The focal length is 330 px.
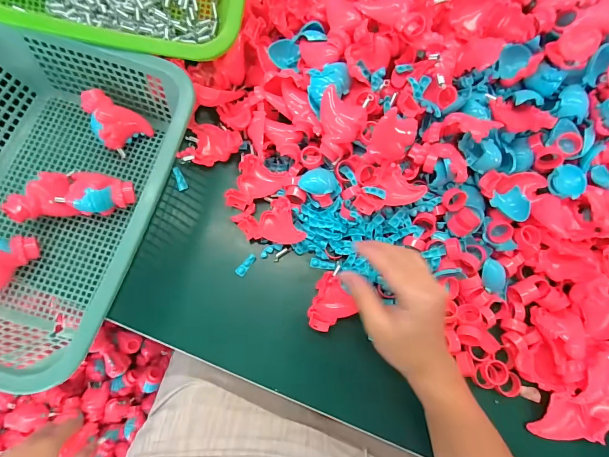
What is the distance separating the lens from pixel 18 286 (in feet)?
1.24

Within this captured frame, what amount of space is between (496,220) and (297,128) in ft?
0.85

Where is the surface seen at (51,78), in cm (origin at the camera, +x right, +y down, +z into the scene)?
(-32.1, -19.1, 42.0)

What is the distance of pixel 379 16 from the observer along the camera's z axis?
15.00 inches

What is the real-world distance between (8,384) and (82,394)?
549mm

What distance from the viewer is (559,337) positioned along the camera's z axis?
0.35m

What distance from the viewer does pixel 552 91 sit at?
38.1cm

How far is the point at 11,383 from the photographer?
272 mm

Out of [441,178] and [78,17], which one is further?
[78,17]

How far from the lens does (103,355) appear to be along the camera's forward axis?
2.367 feet

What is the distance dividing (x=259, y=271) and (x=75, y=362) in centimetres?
22.5

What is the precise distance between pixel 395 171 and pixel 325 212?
9.4 cm

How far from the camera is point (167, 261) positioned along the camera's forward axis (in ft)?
1.37

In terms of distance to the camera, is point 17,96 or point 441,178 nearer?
point 441,178

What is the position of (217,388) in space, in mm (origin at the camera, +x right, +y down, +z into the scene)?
(-111, 204, 421)

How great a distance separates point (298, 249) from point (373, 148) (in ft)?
0.48

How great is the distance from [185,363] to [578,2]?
0.65 metres

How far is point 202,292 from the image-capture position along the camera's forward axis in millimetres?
438

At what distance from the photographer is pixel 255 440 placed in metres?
0.37

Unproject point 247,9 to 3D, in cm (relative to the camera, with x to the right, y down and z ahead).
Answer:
(-7.2, -27.7, 41.9)
